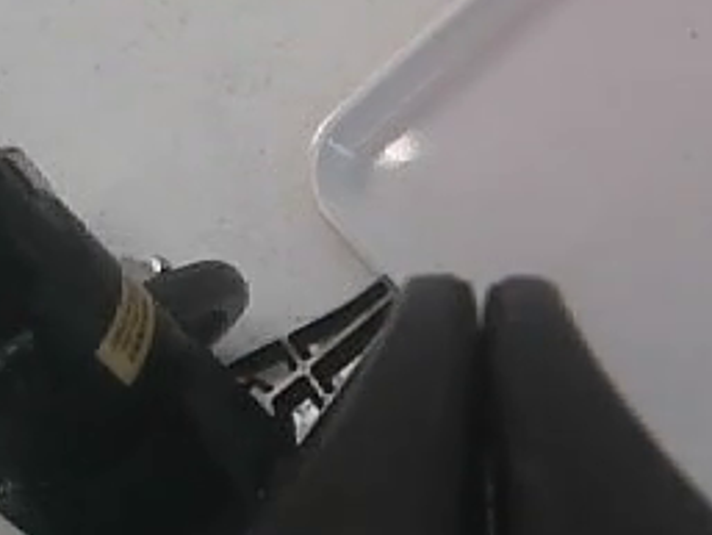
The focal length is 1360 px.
Taking the surface at 112,508 as the closer one, how much farther is the surface at 538,134? In inches, please. -> 5.2
Does the surface at 20,311 lie farther from the camera than the surface at 325,103? -> No.
Which one's further back, the surface at 70,151 or the surface at 81,256? -> surface at 70,151
What's the 3D distance the surface at 325,103 to the surface at 112,508? In inches, please. -> 8.5
How far from the surface at 20,311 is the surface at 81,256? In inches, please. -> 1.0
what is distance of the surface at 710,469 to the camera
In inches, please. -> 18.9
